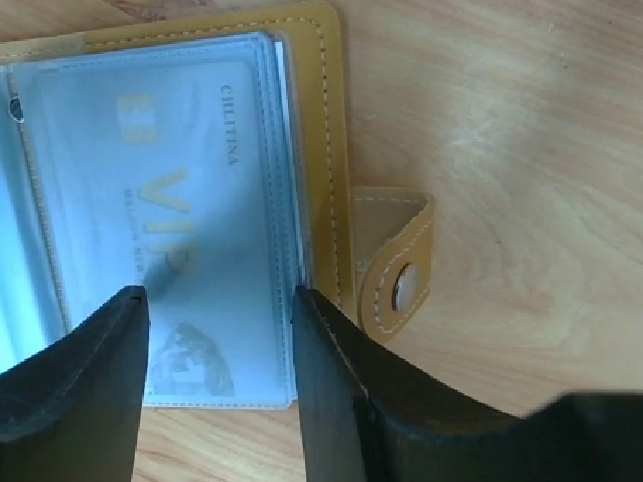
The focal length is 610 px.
The distance from the camera to the point at 270,127 comes out to 13.6 cm.
The distance from the camera to the point at 92,336 comes out to 10.1 cm.
The distance from the camera to the point at 209,388 comes out to 15.8 cm.
The distance from the camera to the point at 76,223 comes out to 14.5 cm.
The distance from the camera to the point at 309,379 comes out to 11.8 cm.
The distance from the camera to the point at 11,10 comes out to 13.5 cm.
The point at 375,417 has a depth from the camera of 7.2 cm.
From the point at 309,379 to the point at 375,417 it is 4.7 cm.
